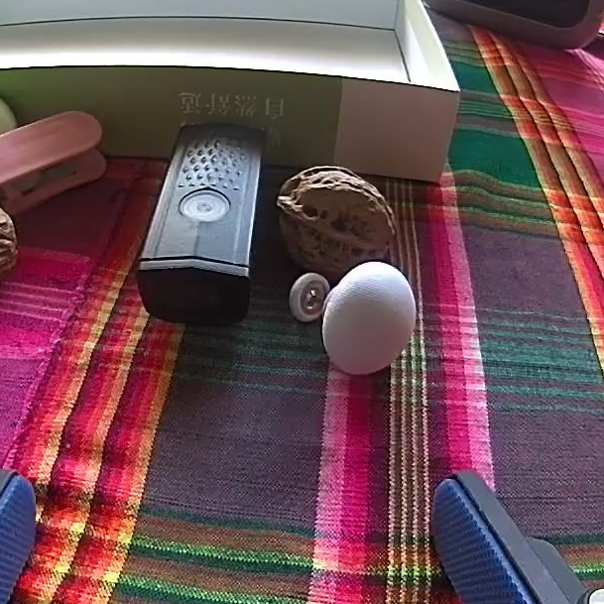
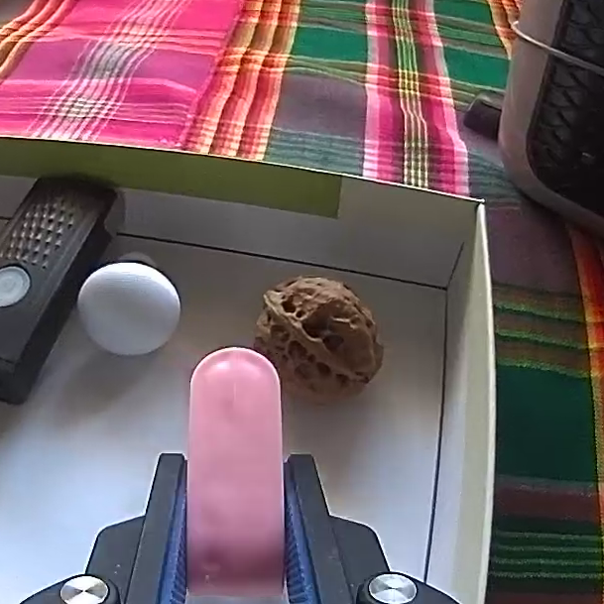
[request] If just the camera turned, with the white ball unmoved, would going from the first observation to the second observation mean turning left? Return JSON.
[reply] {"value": "no"}
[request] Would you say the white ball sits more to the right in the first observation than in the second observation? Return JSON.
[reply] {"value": "yes"}
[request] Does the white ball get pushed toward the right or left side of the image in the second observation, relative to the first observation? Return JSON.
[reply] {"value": "left"}
